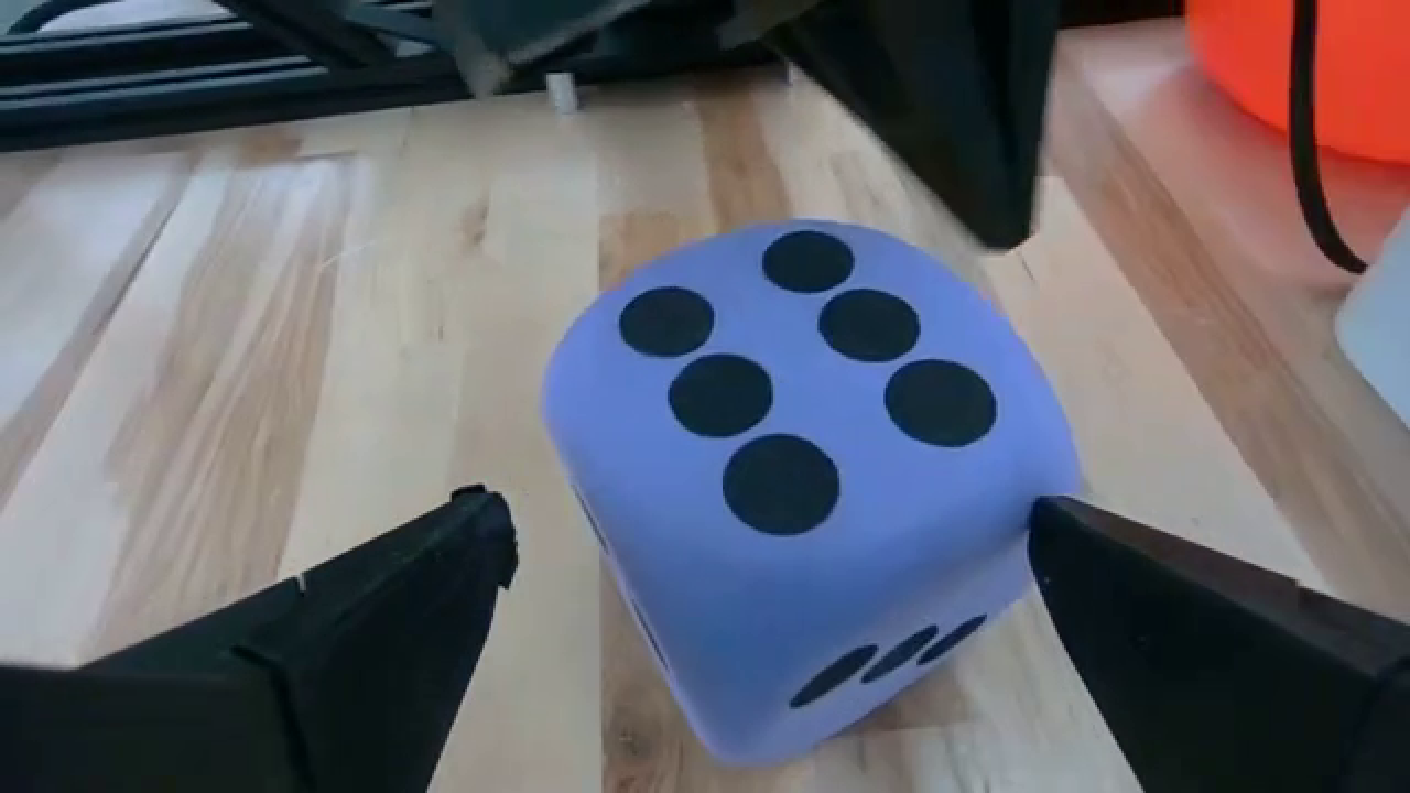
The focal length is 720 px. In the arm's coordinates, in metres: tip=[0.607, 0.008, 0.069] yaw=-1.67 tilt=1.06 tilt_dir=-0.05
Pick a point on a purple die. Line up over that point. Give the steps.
Purple die: at (805, 476)
Where the gripper would land: (776, 521)
Error right in the picture ~ 0.004 m
Error up in the picture ~ 0.002 m
Picture right, in the arm's axes = (cos(yaw), sin(yaw)) = (cos(-1.67), sin(-1.67)) = (-0.099, -0.995)
Picture up, in the arm's axes = (-sin(yaw), cos(yaw)) = (0.995, -0.099)
Move = error right * picture right + error up * picture up = 0.004 * (-0.099, -0.995) + 0.002 * (0.995, -0.099) = (0.002, -0.004) m
Goal = tip + move = (0.607, 0.008) + (0.002, -0.004) = (0.609, 0.004) m
Length of the move = sqrt(0.002**2 + (-0.004)**2) = 0.004 m
Lined up before moving (within 0.02 m)? 0.004 < 0.02, so yes
